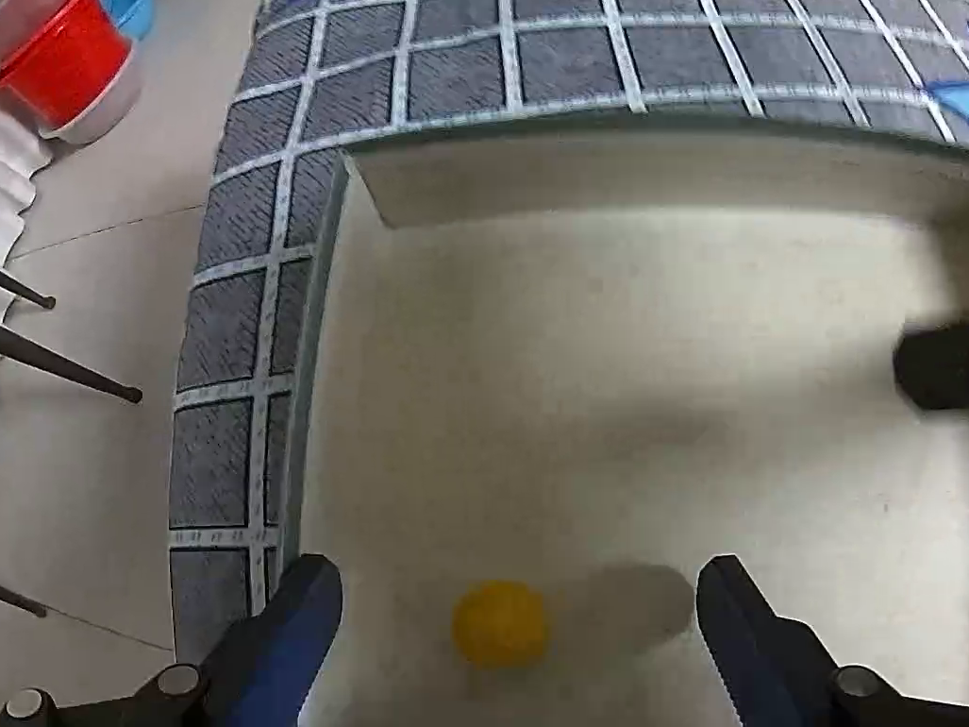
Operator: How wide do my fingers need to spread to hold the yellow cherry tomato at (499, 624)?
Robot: 2.1 centimeters
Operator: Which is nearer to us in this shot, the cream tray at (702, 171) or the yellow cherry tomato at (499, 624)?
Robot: the yellow cherry tomato
